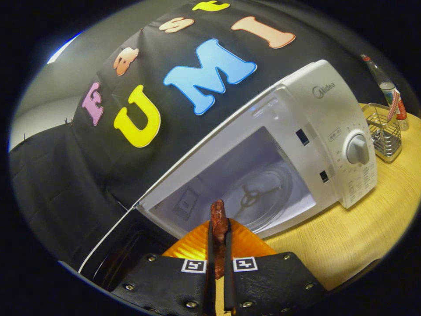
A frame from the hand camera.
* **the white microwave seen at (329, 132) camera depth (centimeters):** 10.4
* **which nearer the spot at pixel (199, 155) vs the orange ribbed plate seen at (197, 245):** orange ribbed plate seen at (197, 245)
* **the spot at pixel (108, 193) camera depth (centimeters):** 77.1
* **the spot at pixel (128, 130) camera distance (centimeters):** 66.4
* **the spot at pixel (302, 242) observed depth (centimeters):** 15.5
